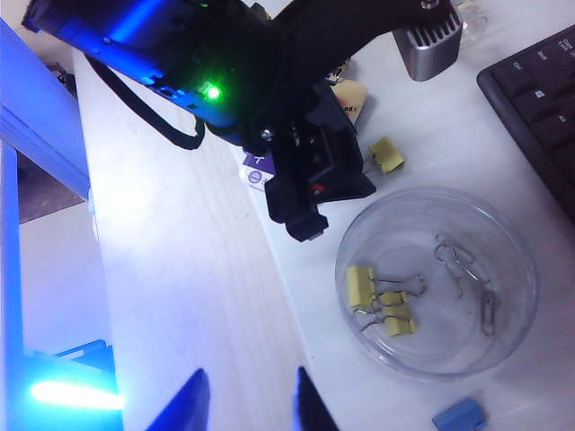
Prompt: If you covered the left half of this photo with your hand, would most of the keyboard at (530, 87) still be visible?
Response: yes

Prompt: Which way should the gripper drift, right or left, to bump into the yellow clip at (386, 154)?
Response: right

